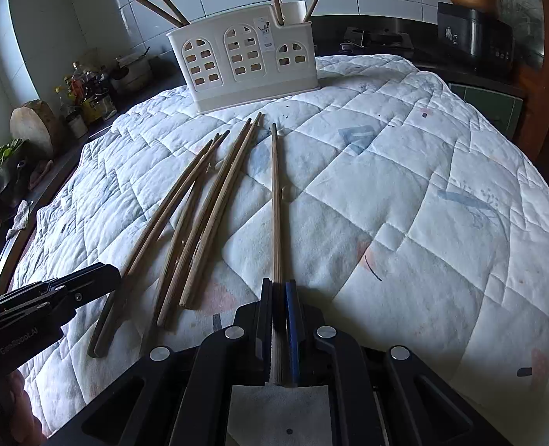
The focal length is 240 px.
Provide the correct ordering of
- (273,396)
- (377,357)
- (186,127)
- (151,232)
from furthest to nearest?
(186,127) > (151,232) > (273,396) > (377,357)

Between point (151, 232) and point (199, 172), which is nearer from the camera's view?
point (151, 232)

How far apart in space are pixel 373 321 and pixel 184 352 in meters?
0.090

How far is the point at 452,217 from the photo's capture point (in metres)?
0.134

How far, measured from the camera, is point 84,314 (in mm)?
137

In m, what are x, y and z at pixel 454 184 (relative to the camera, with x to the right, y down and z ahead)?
(0.146, -0.032, 0.153)

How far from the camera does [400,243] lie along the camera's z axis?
13.3cm

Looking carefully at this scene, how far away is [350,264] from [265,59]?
0.287 m

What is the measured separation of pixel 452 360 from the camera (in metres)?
0.081

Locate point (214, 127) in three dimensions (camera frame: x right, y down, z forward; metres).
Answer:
(-0.076, -0.123, 0.284)

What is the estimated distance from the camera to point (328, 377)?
0.211ft

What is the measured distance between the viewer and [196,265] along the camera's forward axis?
0.143m

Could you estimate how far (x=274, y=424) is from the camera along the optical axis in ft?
0.267

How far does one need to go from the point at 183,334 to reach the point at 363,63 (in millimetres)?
525

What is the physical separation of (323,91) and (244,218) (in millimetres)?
246

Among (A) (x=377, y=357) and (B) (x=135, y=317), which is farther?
(B) (x=135, y=317)

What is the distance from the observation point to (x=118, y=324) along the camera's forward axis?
0.129 m
